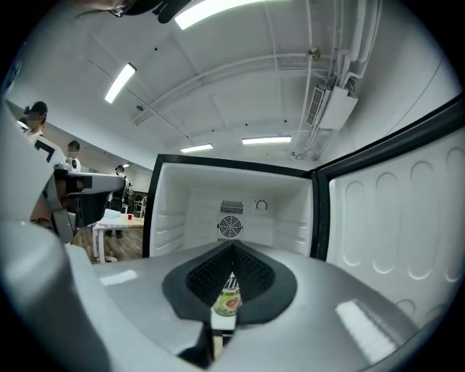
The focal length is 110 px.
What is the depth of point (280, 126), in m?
2.74
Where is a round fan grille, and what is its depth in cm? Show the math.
Position in the image: (230, 227)
Opposite edges: (222, 234), (238, 219)
Size in pixels = sqrt((238 - 222)**2 + (234 - 219)**2) = 22 px
Actual size ~ 8.6 cm
Distance = focal length * actual size / size in pixels = 110 * 8.6 / 22 = 43.0 cm
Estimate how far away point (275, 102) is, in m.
2.07
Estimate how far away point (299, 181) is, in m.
0.25
